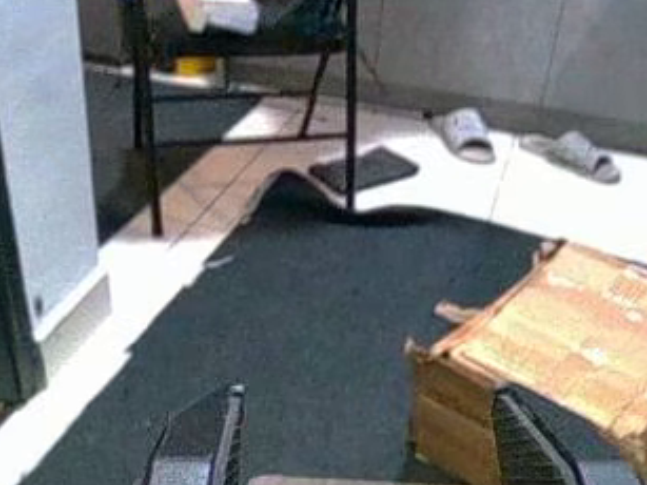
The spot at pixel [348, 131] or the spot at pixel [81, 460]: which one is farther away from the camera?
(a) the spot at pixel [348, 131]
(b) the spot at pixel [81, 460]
a
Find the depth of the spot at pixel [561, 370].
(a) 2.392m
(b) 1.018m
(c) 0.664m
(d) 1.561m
b
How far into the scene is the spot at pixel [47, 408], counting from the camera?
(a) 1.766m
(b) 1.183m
b
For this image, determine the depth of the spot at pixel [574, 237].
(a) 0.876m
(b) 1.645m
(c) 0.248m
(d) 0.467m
b
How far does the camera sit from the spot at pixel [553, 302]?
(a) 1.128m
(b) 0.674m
a
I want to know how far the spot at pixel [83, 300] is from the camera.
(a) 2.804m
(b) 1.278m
b
